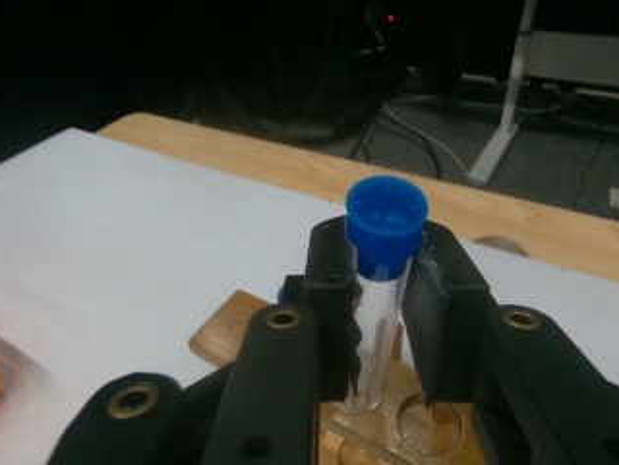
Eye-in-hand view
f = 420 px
1. From this vantage point, how far off is the spot at (277, 330) in cm? A rough figure will do. Spell it out.
Seven centimetres.
2. Any idea how far the spot at (200, 130) is from the spot at (138, 150) in cm? A rough figure will do. Spell it out.
Nine centimetres.
3. How far back from the lens is the spot at (113, 82) in cm? A rough figure will do. Spell it out.
One hundred thirty-five centimetres.
4. which one closer to camera, the spot at (200, 130) or the spot at (482, 413)?
The spot at (482, 413).
5. Need depth of the spot at (362, 345) from the camera. Answer in cm. A rough figure will do. Spell it out.
Ten centimetres.
6. Give me the range from the camera to the spot at (285, 78). Answer in cm. A rough figure will do. Spell it out.
One hundred fifty-three centimetres.
7. camera to the spot at (138, 150) distance pls
Answer in cm. A rough figure will do. Spell it out.
Fifty-one centimetres.
8. Estimate the true distance between the spot at (482, 413) and the spot at (285, 78). Answer in cm. A rough figure will do. Spell it out.
One hundred fifty-seven centimetres.
